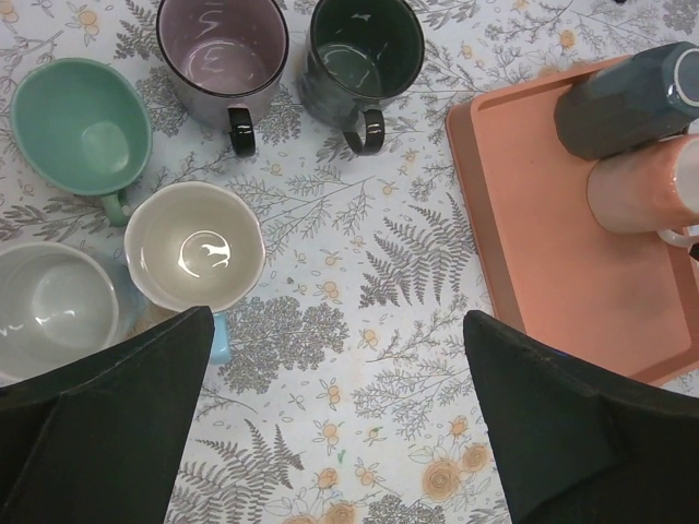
Which direction, left or right as seen in the image, should the green cup be nudged to get it closer to the handle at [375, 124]?

Right

Which way should a virtual pan shift the view, right or left, so that the green cup drifts toward the centre?

Left

If you extend the line from the handle through the pink mug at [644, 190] beyond the pink mug, does it keep heading left or right horizontally?

Right

In the picture, is moving to the pink mug from the centre a move away from or towards the left edge?

Away from

